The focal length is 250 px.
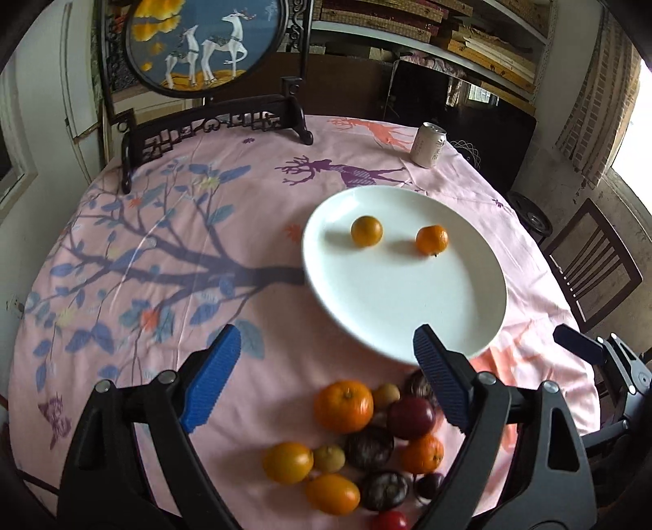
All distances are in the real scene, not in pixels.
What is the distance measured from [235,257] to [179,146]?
34.5 centimetres

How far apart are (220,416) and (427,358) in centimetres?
17.4

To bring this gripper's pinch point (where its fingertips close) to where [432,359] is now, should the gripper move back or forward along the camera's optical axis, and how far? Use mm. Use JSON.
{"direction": "back", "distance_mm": 39}

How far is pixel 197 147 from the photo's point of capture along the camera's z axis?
0.425 metres

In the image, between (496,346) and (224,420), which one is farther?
(496,346)

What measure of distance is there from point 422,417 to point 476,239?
257 millimetres

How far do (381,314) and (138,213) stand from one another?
0.369 m

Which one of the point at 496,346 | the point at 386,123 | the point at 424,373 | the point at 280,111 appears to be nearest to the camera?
the point at 424,373

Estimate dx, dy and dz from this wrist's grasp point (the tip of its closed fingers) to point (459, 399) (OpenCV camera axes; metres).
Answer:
(0.045, 0.013, -0.065)

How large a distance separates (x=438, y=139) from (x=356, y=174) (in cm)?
20.1

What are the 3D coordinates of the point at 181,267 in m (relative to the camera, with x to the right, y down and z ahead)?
(-0.165, 0.010, 0.254)

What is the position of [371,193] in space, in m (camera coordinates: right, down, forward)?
(0.063, -0.091, 0.336)

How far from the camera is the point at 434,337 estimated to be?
98 millimetres

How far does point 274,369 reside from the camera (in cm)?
20.2

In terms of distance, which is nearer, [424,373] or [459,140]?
[424,373]

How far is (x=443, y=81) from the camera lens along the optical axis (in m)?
0.871

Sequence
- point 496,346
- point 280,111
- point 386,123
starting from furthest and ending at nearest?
point 386,123 → point 280,111 → point 496,346

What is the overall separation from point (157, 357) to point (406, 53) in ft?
4.777

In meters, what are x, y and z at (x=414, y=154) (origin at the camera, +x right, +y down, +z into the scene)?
(0.189, -0.223, 0.480)

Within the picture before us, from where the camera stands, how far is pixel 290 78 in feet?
1.359

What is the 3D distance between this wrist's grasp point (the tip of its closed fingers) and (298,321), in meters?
0.110

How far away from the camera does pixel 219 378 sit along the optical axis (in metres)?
0.086

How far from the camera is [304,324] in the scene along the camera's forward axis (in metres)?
0.233

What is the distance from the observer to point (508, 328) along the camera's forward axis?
25.0 cm

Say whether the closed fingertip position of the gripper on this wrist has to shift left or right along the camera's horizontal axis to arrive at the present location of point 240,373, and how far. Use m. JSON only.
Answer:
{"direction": "left", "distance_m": 0.075}

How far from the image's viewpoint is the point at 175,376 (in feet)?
0.225

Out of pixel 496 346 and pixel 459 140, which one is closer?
pixel 496 346
